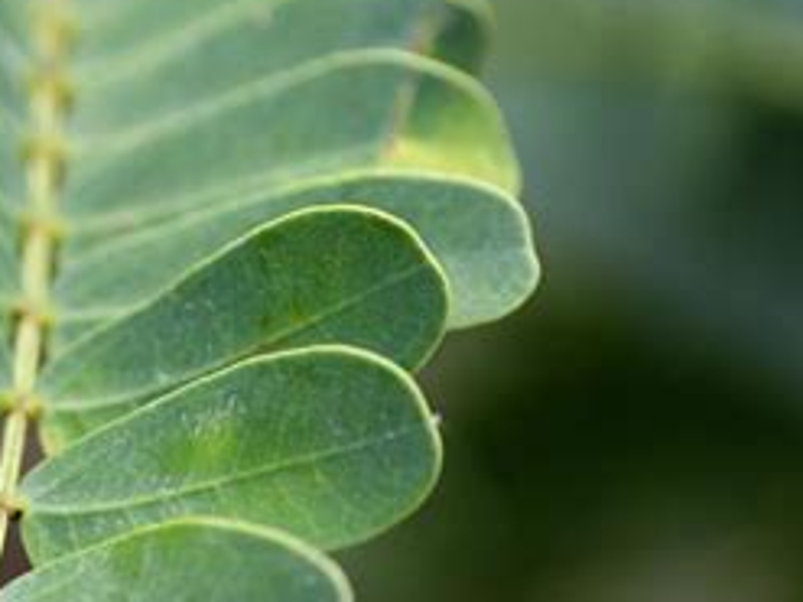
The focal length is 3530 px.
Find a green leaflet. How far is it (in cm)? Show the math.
Location: (411, 196)
Edges: (60, 274), (528, 229)
Size in the image = √((528 - 60)² + (274 - 229)²) = 470 px
Actual size ≈ 2.3 cm
Distance from the camera = focal length × actual size / size in the image = 3530 × 2.3 / 470 = 17.3 cm
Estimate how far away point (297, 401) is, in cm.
15.3
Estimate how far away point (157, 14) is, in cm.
22.5
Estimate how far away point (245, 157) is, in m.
0.196
